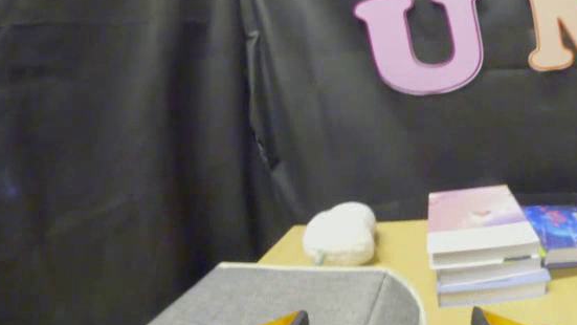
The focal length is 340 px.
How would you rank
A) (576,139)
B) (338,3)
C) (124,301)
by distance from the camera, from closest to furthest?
(124,301) → (576,139) → (338,3)

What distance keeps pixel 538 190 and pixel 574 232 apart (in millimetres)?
365

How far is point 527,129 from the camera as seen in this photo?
67.5cm

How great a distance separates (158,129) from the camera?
666 millimetres

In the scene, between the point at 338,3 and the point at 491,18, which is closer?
the point at 491,18

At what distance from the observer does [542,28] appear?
0.588 meters

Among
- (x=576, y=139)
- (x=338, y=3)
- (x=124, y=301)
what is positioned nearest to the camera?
(x=124, y=301)

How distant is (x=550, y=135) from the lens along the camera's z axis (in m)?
0.649

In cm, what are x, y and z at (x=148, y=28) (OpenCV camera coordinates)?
(-32.2, -31.5, 63.8)

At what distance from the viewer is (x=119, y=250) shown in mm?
563

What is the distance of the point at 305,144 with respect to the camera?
92.4cm

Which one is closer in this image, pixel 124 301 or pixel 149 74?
pixel 124 301

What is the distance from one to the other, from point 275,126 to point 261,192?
0.205m

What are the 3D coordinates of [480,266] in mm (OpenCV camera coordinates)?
(251, 164, 390)

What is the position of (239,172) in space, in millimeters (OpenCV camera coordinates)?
(-123, 26, 846)

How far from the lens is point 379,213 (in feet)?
2.940

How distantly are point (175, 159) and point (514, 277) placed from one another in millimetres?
668

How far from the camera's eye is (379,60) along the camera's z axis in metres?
0.810

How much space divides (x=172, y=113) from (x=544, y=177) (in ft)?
2.928

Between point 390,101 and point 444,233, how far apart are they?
47.2 cm

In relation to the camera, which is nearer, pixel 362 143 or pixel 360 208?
pixel 360 208

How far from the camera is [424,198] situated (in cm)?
83.9

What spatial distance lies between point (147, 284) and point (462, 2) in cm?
97.6
